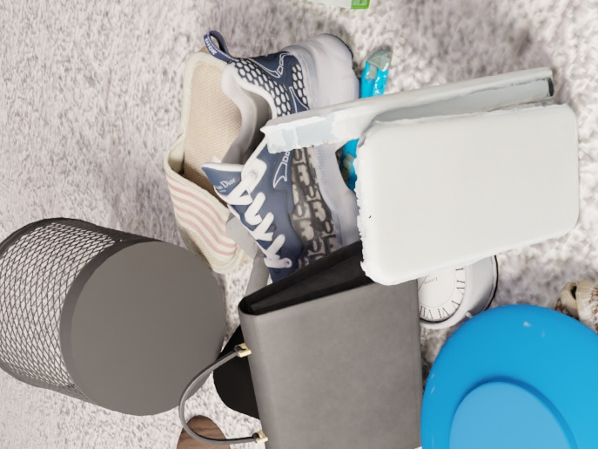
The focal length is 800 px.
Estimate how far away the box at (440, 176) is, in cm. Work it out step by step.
Opposite edges: (267, 146), (552, 82)
Actual size across the view ~ 19.1 cm
Size in pixels = sqrt((552 - 267)**2 + (146 - 82)**2) = 292 px
Distance from the camera = focal length * actual size / size in pixels = 800 * 19.1 / 292 = 52.3 cm
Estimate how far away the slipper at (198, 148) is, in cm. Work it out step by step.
Opposite edges: (204, 51), (210, 266)
Actual size across the view ~ 21.5 cm
Size in pixels = sqrt((210 - 204)**2 + (266 - 51)**2) = 215 px
Distance from the camera = focal length * actual size / size in pixels = 800 * 21.5 / 215 = 80.0 cm
